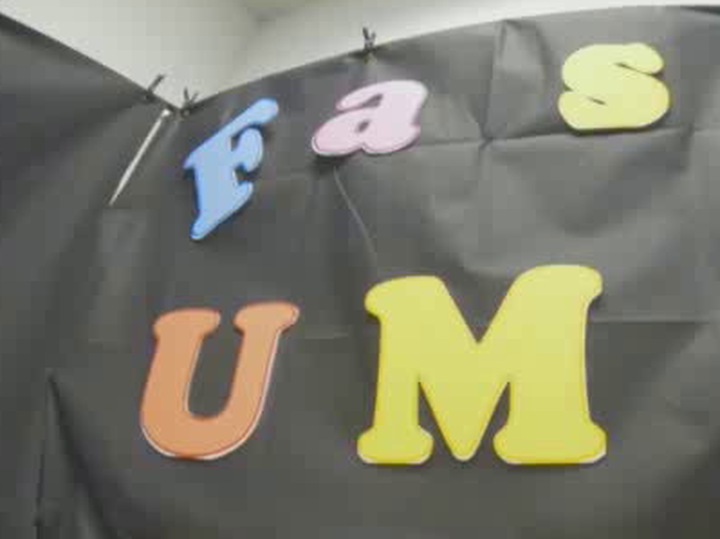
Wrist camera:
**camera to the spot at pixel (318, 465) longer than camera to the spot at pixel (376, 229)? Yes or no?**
no

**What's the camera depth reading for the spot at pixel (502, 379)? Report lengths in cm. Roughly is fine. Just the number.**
76

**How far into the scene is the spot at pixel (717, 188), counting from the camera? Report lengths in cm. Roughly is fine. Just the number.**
76

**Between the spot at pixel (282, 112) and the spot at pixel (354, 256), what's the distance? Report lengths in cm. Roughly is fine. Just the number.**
55

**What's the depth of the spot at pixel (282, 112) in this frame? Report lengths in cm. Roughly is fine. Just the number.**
133

